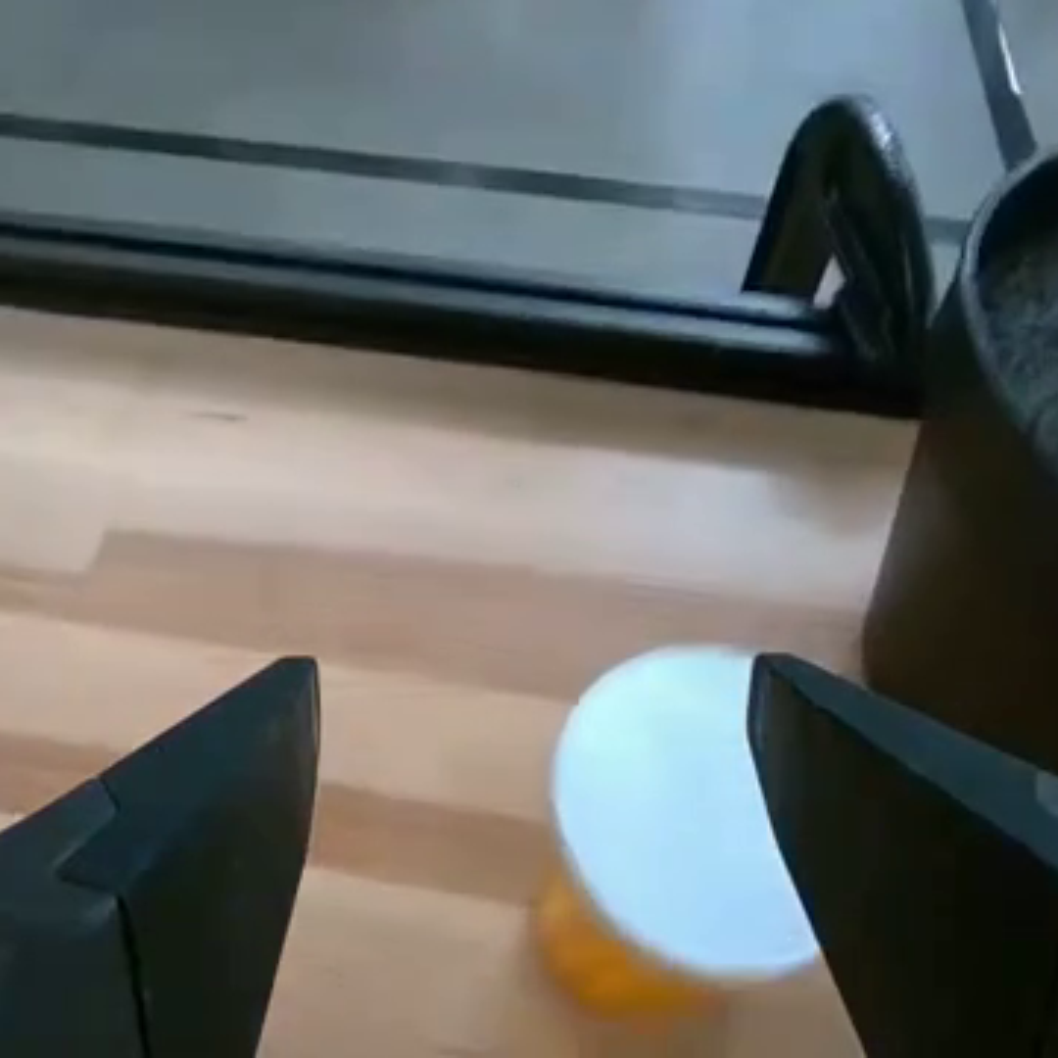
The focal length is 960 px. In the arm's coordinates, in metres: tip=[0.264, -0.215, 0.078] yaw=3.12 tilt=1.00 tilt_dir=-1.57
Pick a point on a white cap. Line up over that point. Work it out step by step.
White cap: pixel (662, 824)
Going straight down, the gripper lands at: (542, 776)
Gap right in the image ≈ 0.016 m
Gap up in the image ≈ -0.006 m
Image right, in the arm's axes = (cos(yaw), sin(yaw)) = (cos(3.12), sin(3.12)) = (-1.000, 0.022)
Image up, in the arm's axes = (-sin(yaw), cos(yaw)) = (-0.022, -1.000)
Move = gap right × image right + gap up × image up = 0.016 × (-1.000, 0.022) + (-0.006) × (-0.022, -1.000) = (-0.016, 0.006) m
Target = tip + move = (0.264, -0.215) + (-0.016, 0.006) = (0.248, -0.209) m
Distance to move = √((-0.016)² + 0.006²) = 0.017 m
Lined up already (within 0.02 m)? 0.017 < 0.02, so yes
